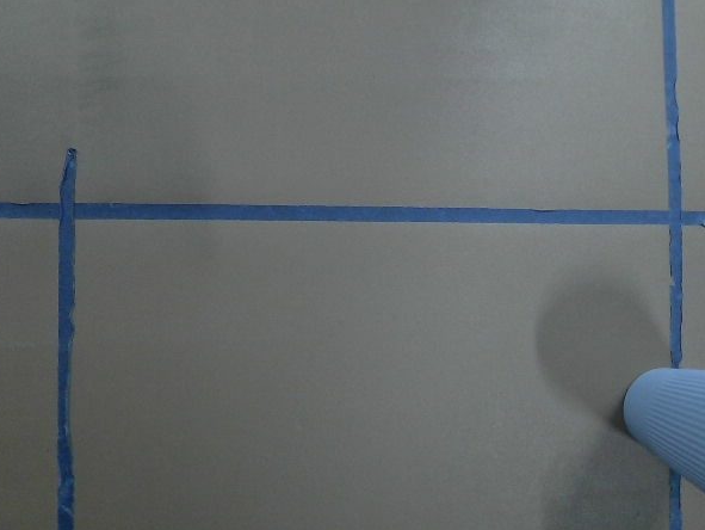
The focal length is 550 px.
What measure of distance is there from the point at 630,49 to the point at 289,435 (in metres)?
0.349

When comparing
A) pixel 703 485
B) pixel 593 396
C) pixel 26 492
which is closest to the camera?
pixel 703 485

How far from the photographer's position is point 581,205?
37.5 cm

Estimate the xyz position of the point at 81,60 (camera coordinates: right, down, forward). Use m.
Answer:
(-0.167, -0.126, 0.346)

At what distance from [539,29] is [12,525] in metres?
0.460

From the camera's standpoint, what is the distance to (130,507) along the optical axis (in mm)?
341

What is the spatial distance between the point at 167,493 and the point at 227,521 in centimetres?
4.1

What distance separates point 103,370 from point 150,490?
7.9 cm

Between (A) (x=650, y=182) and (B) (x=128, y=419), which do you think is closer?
(B) (x=128, y=419)

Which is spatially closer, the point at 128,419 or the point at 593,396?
the point at 128,419

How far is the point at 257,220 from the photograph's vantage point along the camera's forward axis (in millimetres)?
353

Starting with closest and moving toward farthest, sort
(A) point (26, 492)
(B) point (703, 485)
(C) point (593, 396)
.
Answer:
(B) point (703, 485) → (A) point (26, 492) → (C) point (593, 396)

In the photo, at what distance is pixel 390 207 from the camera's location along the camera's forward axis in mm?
362

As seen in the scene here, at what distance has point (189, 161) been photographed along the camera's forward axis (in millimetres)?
350

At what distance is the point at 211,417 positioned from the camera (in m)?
0.347

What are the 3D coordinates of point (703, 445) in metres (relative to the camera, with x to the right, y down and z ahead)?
(0.186, 0.096, 0.289)

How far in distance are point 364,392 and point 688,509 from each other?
24.3 centimetres

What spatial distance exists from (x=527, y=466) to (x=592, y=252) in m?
0.150

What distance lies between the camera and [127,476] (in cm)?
34.1

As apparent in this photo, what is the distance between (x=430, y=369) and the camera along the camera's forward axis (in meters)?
0.362

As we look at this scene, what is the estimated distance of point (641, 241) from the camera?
1.242ft

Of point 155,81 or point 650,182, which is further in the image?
point 650,182

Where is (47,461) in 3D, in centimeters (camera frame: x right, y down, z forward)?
(-18.4, 11.8, 33.7)
